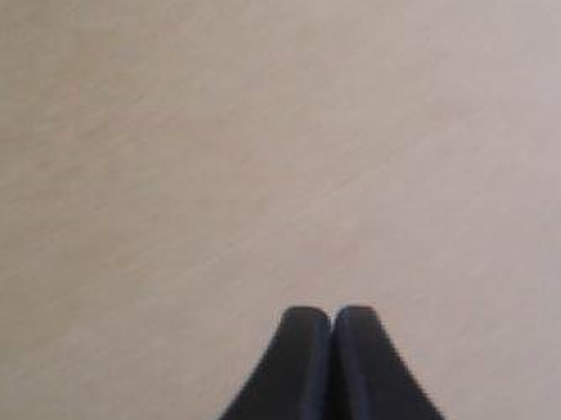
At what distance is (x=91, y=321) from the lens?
0.26 meters

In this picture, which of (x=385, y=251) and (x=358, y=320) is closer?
(x=358, y=320)

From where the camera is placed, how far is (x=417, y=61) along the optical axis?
0.31 metres

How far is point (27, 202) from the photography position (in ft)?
0.93

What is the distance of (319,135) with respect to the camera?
0.29 m

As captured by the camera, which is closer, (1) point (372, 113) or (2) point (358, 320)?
(2) point (358, 320)

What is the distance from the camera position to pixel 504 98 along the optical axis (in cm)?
30.1

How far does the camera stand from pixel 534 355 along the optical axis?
251mm

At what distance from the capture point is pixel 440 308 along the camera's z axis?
0.26 metres

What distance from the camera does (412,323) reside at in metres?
0.26

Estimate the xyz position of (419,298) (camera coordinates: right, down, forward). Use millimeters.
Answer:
(44, 28, 261)

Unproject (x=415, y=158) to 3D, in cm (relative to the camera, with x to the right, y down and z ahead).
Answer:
(4.7, -1.8, 28.8)

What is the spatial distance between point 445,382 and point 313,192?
77mm

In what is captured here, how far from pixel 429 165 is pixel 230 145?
0.07 meters

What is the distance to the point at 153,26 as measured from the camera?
0.32 meters

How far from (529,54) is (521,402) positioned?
136 millimetres

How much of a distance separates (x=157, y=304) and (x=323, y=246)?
56mm

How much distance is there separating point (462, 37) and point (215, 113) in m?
0.10

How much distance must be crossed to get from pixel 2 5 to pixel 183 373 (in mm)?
168

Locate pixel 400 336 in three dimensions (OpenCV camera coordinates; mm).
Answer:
(37, 38, 255)

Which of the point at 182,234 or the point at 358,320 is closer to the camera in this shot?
the point at 358,320
